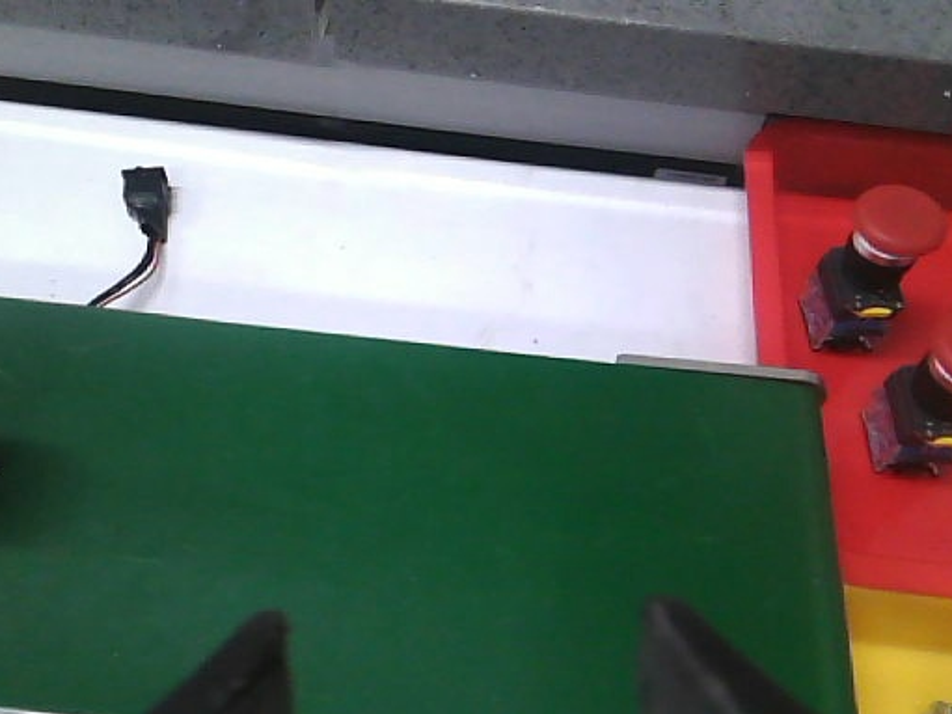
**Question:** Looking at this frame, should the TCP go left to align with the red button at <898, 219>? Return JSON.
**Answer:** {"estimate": false}

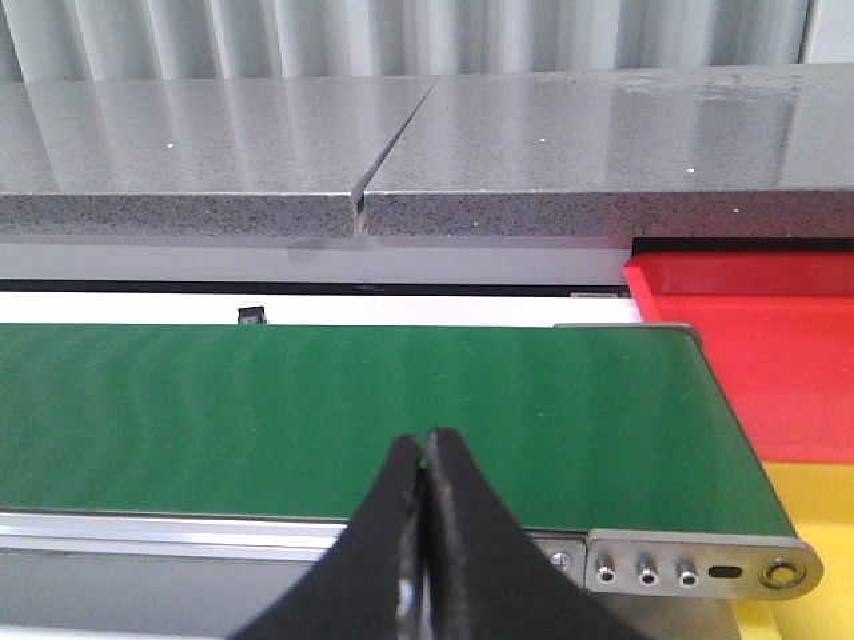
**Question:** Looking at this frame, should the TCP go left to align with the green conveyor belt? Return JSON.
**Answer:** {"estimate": false}

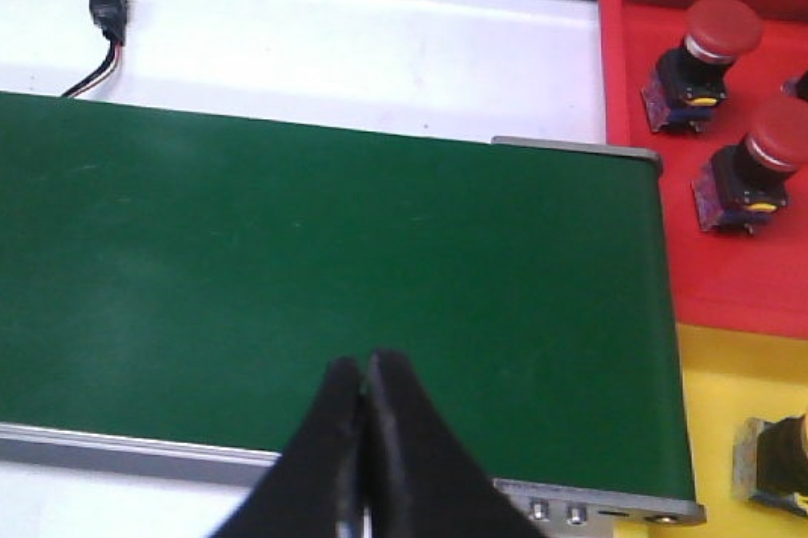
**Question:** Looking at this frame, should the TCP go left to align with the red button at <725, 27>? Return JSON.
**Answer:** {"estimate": false}

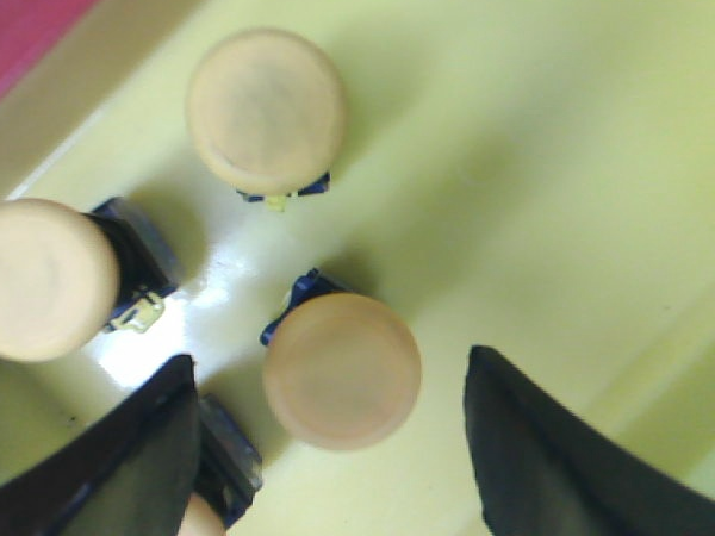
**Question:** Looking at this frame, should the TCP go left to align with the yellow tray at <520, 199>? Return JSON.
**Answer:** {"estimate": false}

